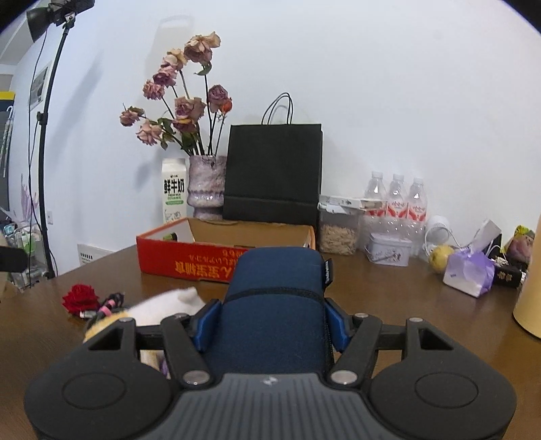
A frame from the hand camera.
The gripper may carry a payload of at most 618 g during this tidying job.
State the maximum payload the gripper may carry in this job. 618 g
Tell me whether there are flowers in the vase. Yes, there are.
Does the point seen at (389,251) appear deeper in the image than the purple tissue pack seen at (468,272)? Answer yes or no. yes
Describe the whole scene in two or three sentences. A dark wooden table stands against a pale wall, with a vase of dusty pink flowers, a tall black handled bag or box and a red-orange box towards the back. Clear bottles and a purple pack are on the right, and assorted small items lie on the left. A dark blue padded item is in front, between the gripper's black fingers.
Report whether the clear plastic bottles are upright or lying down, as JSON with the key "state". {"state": "upright"}
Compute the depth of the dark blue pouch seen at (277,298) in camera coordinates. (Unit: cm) 12.3cm
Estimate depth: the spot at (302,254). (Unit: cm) 16.0cm
